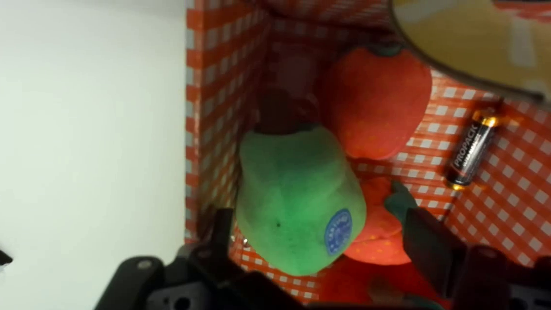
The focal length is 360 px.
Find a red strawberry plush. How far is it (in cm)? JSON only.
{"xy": [378, 247], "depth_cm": 19.1}
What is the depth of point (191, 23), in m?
0.096
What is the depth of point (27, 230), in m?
0.291
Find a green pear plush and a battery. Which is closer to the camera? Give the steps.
Green pear plush: at (300, 204), depth ≈ 14.9 cm
Battery: at (473, 149), depth ≈ 19.9 cm
Comparison: 14.9 < 19.9
Closer to the camera: green pear plush
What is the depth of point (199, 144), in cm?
11.8
